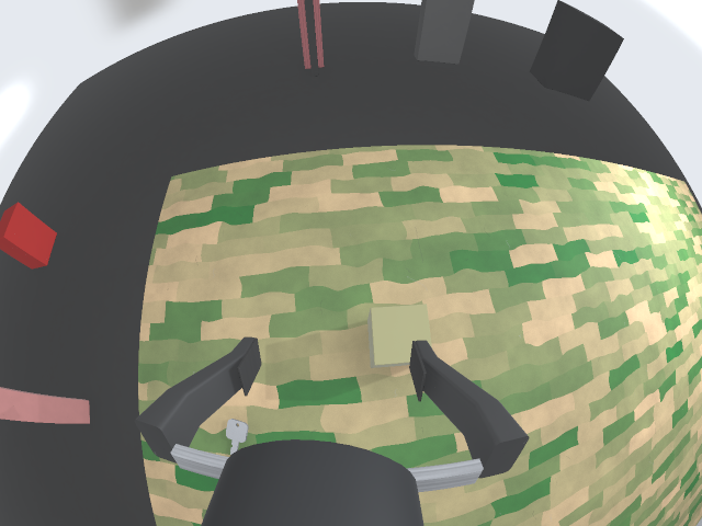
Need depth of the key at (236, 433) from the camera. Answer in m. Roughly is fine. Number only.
0.24
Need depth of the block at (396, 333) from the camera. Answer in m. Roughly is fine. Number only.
0.24
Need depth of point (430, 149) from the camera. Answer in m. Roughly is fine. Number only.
0.41
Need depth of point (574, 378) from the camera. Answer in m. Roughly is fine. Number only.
0.26
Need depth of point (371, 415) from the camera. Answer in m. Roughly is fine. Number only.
0.26
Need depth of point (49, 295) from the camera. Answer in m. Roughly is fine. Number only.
1.03
